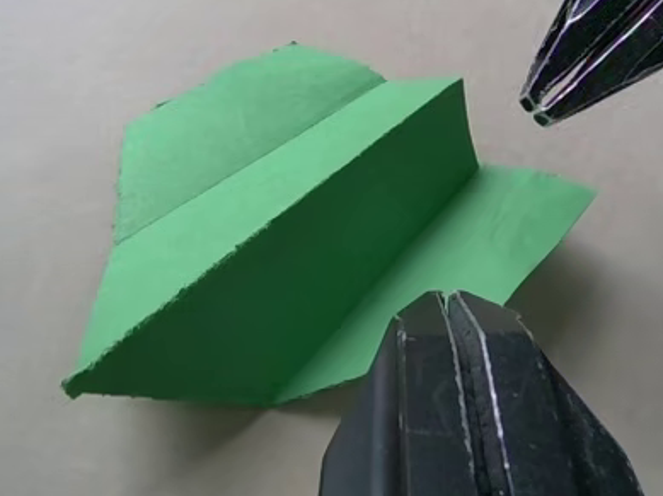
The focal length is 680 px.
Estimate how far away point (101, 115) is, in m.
0.206
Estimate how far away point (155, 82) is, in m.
0.221
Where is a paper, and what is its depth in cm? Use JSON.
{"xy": [305, 193], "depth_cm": 15.3}
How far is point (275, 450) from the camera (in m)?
0.156
